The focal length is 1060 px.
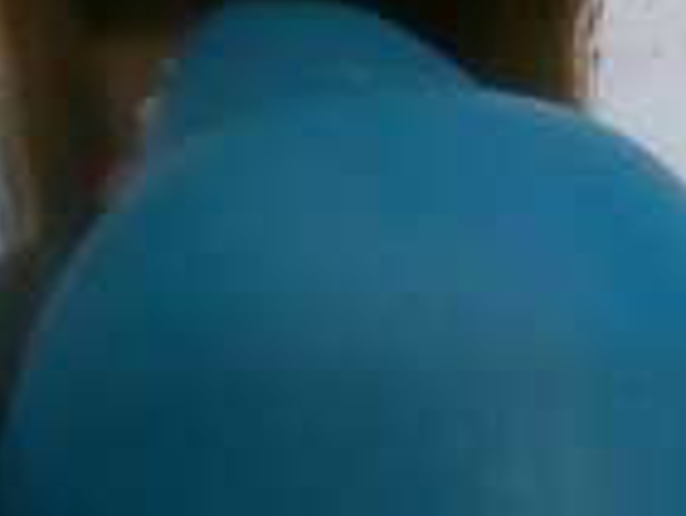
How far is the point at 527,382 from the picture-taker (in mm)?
69

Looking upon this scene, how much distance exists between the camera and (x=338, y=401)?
0.220 ft

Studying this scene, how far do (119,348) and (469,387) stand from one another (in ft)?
0.078

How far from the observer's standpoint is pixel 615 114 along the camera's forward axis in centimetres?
35.4

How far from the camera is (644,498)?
0.068 meters

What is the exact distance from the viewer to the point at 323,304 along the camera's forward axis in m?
0.070

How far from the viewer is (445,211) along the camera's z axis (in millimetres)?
74

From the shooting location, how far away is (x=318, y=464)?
0.214ft

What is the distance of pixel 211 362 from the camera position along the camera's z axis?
0.226 ft

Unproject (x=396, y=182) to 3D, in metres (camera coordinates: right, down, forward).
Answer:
(0.004, -0.005, 0.075)

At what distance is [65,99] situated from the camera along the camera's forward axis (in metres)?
0.245

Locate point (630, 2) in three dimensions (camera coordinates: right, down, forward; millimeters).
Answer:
(90, -81, 346)

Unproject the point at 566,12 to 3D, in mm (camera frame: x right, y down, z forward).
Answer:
(36, -41, 178)
